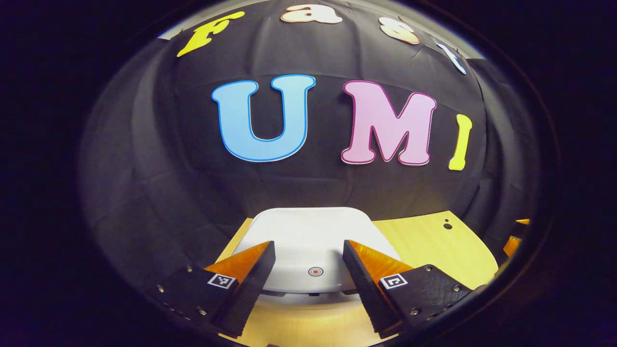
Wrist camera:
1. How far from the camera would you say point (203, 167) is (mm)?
Somewhere near 512 millimetres.
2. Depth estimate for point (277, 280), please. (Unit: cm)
12.4 centimetres, roughly.
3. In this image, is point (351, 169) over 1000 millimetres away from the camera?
No
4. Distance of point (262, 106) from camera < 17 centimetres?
No
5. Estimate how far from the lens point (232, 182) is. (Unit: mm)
Approximately 546 millimetres.
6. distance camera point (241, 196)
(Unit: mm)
Somewhere near 577 millimetres.
